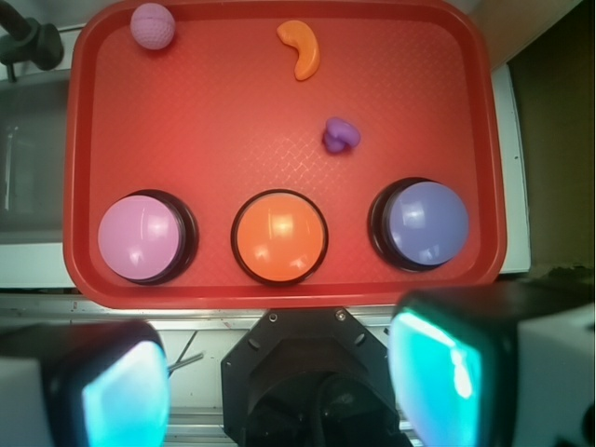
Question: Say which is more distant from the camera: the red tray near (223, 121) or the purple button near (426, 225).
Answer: The red tray.

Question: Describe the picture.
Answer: A robot gripper hovers near a red tray holding pink, orange and purple dome buttons, a small pink ball, a curved orange piece and a small purple object.

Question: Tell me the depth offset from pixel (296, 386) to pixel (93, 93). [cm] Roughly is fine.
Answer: About 10 centimeters.

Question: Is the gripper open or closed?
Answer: The gripper is open, with its two fingers spread apart.

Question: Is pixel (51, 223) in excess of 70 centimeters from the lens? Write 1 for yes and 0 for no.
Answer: 0

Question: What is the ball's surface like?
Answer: The ball's surface is covered in small dimples or bumps.

